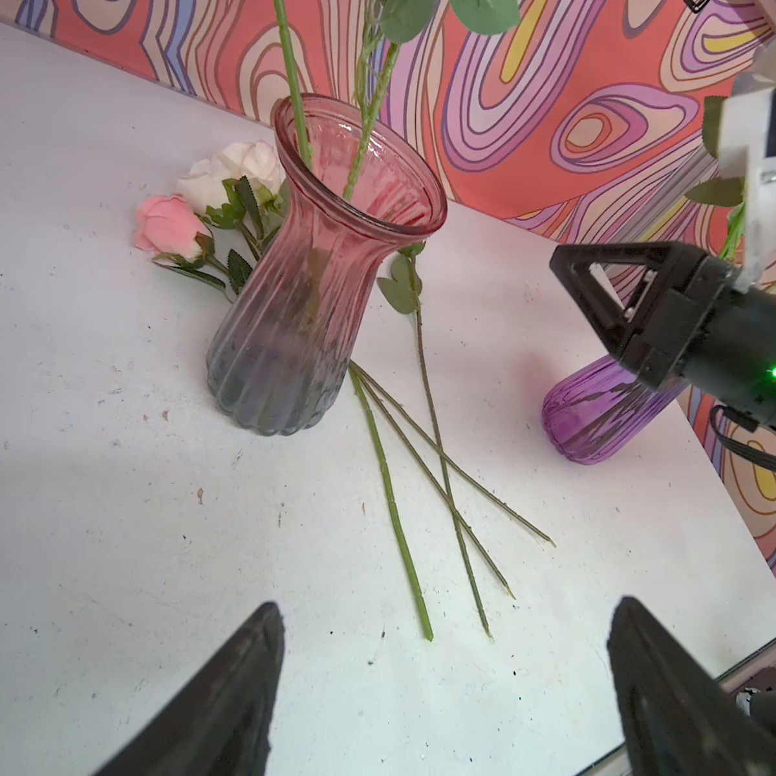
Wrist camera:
Operator: Give the along-axis distance from the fingertip plane to the pink vase near (278, 357). A rough figure will do. Reply in plain English.
Robot: Around 21cm forward.
Operator: Say how far the tool tip is from the purple vase near (597, 408). A rough figure will do. Reply in plain English.
Robot: It measures 45cm.
Operator: does the tool need to go right to center on the stem near (420, 604)
Robot: no
Operator: Distance from the jaw tips to the stem near (420, 604) along the approach axis? A rough figure will do. Reply in plain English.
Robot: 17cm ahead.
Operator: To get my fingers lined up with the pink vase near (278, 357), which way and how far do I move sideways? A rough figure will do. Reply in plain English.
Robot: Best guess: 11cm to the left.
